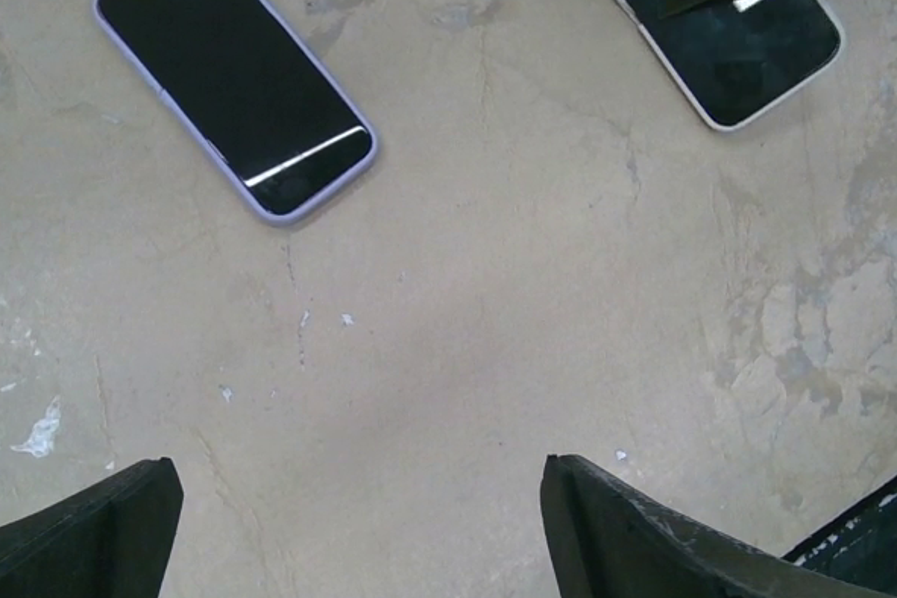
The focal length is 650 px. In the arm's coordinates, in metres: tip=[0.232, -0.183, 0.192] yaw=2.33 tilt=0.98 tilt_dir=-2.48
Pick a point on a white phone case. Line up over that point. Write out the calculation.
White phone case: pixel (340, 182)
Going straight down, the gripper lands at: (325, 461)
Error right in the picture ≈ 0.003 m
Error up in the picture ≈ 0.140 m
Picture right, in the arm's axes = (cos(yaw), sin(yaw)) = (cos(2.33), sin(2.33)) = (-0.688, 0.725)
Picture up, in the arm's axes = (-sin(yaw), cos(yaw)) = (-0.725, -0.688)
Move = error right × picture right + error up × picture up = 0.003 × (-0.688, 0.725) + 0.140 × (-0.725, -0.688) = (-0.104, -0.094) m
Target = tip + move = (0.232, -0.183) + (-0.104, -0.094) = (0.128, -0.277) m
Length of the move = √((-0.104)² + (-0.094)²) = 0.140 m
Lined up to begin with (within 0.02 m)? 0.140 ≥ 0.02, so no
